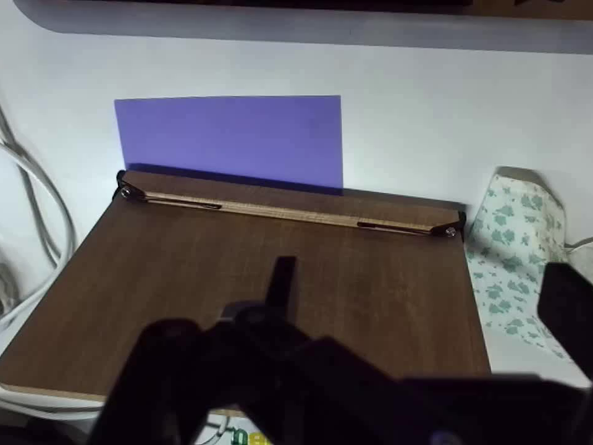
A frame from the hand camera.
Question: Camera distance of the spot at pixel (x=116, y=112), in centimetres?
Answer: 54.9 cm

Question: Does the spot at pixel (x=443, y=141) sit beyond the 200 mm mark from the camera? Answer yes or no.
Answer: yes

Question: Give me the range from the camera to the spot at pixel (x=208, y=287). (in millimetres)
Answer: 440 mm

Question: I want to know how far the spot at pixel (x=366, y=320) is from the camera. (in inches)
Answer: 16.3 in

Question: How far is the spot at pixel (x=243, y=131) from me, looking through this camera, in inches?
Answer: 21.2 in

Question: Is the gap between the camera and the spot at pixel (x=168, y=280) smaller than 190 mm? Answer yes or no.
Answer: no

